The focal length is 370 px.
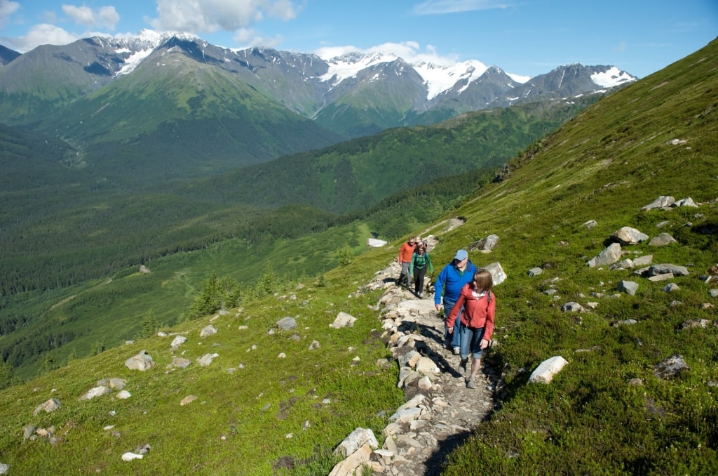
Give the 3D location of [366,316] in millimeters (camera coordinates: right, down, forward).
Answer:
(489, 5198, 24312)

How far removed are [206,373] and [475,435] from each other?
52.9ft

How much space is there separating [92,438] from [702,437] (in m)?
20.1

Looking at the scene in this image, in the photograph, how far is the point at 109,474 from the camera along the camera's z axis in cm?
1294

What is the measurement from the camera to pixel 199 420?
1583cm

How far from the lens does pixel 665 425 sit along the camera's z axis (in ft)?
27.8

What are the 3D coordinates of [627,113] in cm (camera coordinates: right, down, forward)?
(5547, -2574, 7562)

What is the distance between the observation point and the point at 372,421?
41.7 feet

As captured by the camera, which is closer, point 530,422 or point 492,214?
point 530,422

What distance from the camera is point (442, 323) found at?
813 inches

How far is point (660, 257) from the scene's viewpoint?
18.5m

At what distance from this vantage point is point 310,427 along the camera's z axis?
13.5 metres

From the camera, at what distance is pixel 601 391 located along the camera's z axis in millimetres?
10047

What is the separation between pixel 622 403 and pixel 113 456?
17.3 meters

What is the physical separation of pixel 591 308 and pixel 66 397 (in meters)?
26.6

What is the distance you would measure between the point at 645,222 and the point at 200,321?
129ft

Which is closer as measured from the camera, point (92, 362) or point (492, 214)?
point (92, 362)

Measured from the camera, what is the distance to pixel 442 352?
55.4 ft

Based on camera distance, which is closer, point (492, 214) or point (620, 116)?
point (492, 214)

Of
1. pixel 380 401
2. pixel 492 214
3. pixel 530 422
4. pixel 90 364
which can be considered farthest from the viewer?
pixel 492 214

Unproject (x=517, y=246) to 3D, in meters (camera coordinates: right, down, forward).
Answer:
(12.18, 0.67, 28.05)

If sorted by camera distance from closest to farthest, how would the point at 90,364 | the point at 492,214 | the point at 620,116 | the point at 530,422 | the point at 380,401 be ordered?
the point at 530,422, the point at 380,401, the point at 90,364, the point at 492,214, the point at 620,116

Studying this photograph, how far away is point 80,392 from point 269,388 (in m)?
11.3
